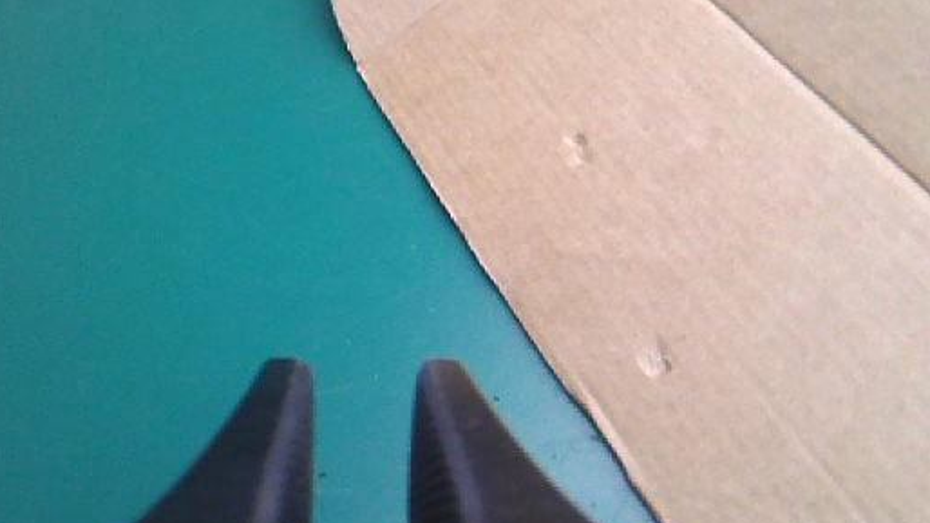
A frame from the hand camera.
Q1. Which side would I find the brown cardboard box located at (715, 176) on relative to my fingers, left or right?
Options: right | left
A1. right

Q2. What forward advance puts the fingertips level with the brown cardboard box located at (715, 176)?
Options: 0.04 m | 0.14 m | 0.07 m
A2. 0.14 m

